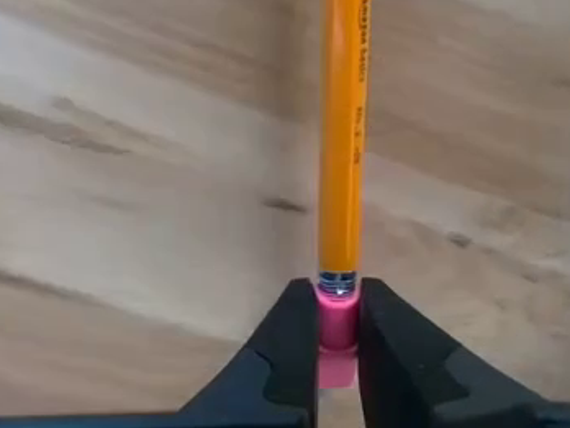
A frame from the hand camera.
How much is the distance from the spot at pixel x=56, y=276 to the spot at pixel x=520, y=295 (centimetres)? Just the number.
10.9
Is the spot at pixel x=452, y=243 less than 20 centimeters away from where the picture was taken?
Yes.
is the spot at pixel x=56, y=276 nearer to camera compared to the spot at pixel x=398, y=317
No.
